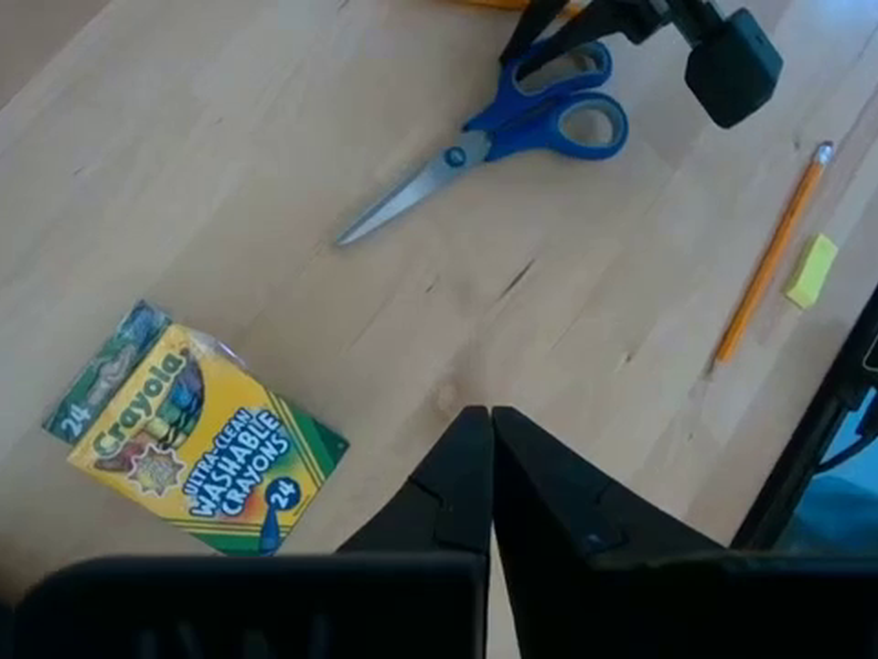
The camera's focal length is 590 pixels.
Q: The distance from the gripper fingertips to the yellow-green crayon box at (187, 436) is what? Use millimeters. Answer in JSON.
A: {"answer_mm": 183}
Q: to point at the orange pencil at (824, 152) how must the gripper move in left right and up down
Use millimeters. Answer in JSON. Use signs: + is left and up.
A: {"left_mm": -262, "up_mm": 35}
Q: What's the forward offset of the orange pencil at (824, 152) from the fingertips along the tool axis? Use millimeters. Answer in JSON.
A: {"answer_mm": 330}
